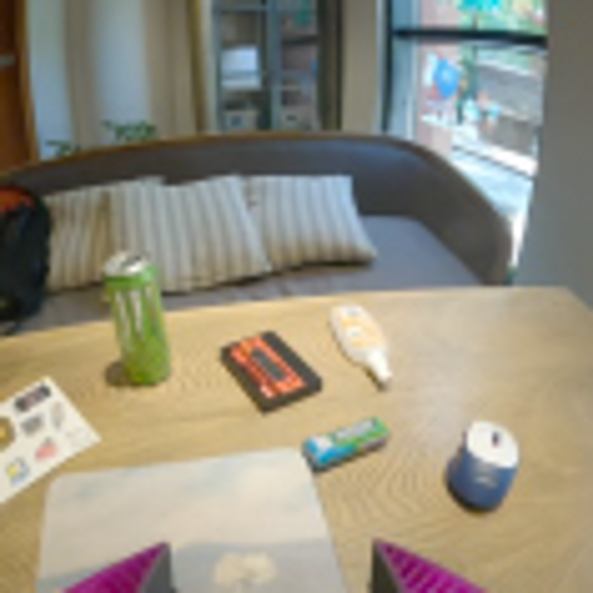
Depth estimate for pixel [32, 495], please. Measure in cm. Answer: 34.7 centimeters.
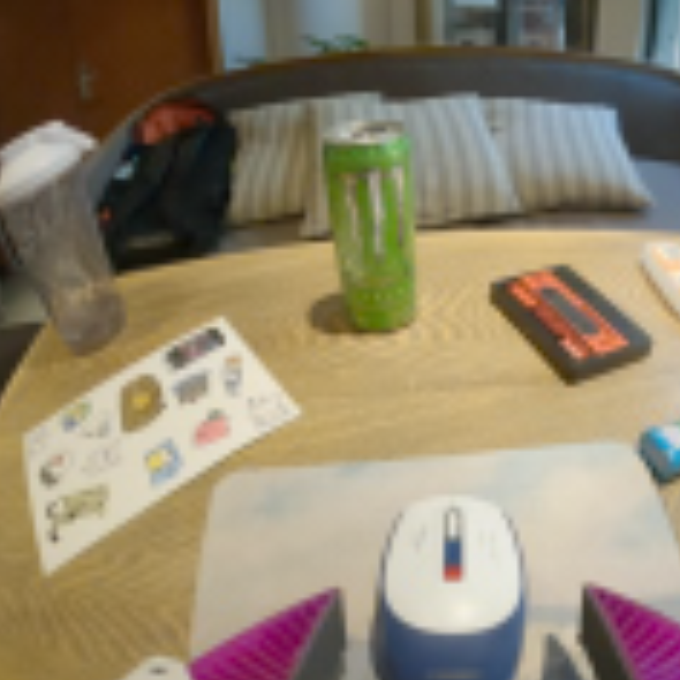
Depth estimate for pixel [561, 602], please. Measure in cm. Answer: 20.0 centimeters.
